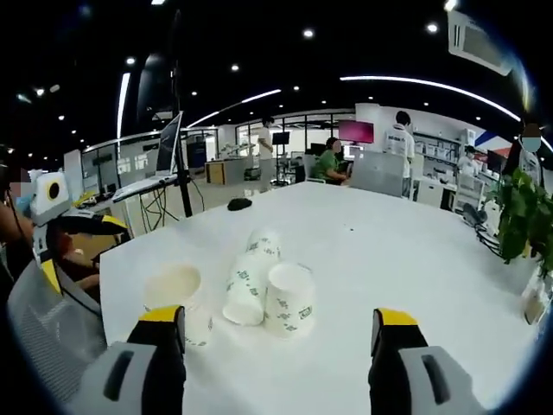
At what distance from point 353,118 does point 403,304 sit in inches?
221.04

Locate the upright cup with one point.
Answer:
[175,298]

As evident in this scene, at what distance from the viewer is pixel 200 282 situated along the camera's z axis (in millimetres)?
166

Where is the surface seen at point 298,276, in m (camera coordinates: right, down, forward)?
(0.024, 0.061, 0.199)

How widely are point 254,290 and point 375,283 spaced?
0.222 meters

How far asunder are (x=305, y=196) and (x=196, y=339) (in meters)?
0.770

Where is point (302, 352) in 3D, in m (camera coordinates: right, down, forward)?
(0.031, 0.159, 0.180)

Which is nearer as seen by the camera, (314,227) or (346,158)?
(314,227)

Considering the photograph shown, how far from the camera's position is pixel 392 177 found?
1.245 m

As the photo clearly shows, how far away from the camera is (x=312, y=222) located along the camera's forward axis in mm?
555

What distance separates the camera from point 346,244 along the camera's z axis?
1.389ft

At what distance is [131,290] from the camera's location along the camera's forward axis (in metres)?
0.255

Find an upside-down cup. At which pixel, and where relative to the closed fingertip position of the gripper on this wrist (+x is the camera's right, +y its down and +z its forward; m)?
[289, 298], offset (0.002, 0.025, 0.051)

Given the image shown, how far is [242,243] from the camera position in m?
0.441

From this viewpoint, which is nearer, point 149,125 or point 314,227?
point 314,227

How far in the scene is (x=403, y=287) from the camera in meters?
0.262

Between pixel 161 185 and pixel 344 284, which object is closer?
pixel 344 284

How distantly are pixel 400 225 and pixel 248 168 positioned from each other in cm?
496.9

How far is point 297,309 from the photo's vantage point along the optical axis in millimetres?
183
